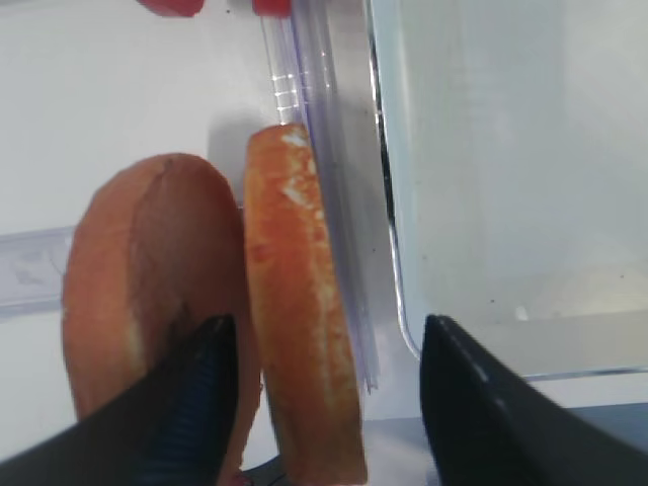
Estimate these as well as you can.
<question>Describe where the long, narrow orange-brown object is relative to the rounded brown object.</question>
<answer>The long orange-brown object is next to the rounded brown object, on its right.</answer>
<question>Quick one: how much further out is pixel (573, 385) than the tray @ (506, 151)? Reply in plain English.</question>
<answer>3.1 cm, approximately.</answer>
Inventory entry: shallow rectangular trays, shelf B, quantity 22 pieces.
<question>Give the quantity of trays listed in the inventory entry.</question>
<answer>22 pieces</answer>
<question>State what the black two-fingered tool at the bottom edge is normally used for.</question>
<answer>Grasping and holding objects</answer>
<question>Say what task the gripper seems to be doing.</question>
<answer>Picking up or placing an object</answer>
